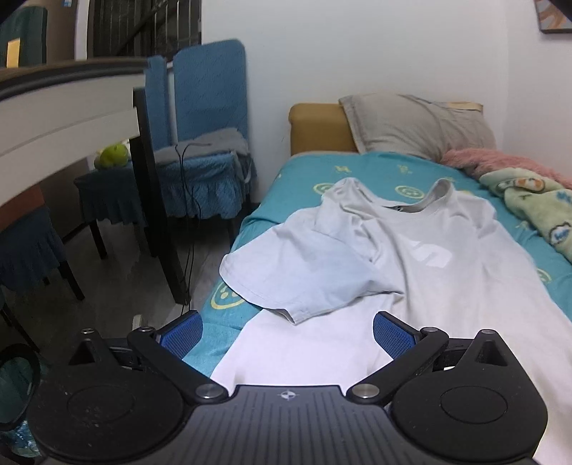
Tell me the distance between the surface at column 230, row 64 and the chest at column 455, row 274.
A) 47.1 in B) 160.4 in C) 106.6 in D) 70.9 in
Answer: A
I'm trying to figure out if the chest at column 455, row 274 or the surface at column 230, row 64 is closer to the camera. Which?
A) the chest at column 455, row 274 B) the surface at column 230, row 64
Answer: A
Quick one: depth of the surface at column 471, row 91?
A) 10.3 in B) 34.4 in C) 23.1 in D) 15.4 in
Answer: B
